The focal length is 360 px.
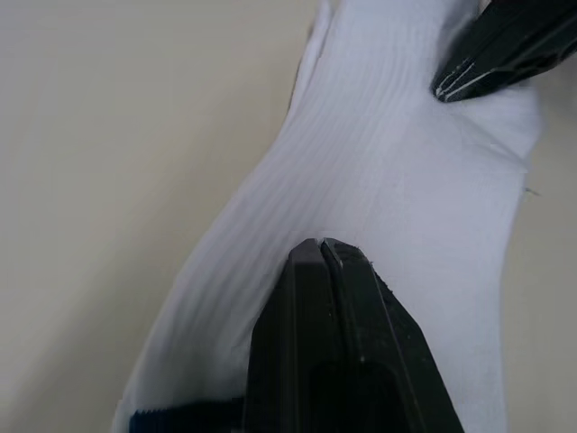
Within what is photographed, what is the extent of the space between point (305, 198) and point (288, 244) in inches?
0.62

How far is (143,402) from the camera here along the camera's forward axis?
76 mm

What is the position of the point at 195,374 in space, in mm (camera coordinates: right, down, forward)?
(-20, 34, 76)

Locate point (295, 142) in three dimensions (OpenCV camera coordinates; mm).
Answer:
(2, -23, 111)

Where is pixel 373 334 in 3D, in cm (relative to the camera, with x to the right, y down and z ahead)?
(1.4, 2.0, 6.0)

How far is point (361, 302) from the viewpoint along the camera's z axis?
0.215 feet

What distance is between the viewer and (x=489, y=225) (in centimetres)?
11.1

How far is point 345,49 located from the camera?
13.0 centimetres

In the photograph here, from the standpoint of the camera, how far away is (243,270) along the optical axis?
0.280 feet

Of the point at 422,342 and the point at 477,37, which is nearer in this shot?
the point at 422,342

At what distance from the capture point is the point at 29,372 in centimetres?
9.0

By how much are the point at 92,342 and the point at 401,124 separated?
0.370 ft

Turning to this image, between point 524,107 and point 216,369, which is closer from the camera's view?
point 216,369

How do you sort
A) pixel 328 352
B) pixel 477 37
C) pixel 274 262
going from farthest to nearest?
pixel 477 37 → pixel 274 262 → pixel 328 352

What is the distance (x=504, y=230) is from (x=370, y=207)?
0.150 ft

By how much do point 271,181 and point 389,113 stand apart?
0.164 feet

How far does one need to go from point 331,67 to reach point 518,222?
8.3 centimetres

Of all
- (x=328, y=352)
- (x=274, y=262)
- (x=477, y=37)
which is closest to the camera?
(x=328, y=352)

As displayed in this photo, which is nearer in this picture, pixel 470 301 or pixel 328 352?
pixel 328 352

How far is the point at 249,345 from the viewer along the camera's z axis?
0.077m

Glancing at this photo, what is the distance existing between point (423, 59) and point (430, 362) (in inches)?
4.50

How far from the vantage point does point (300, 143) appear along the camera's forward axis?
111 mm

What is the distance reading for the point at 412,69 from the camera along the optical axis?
0.428ft
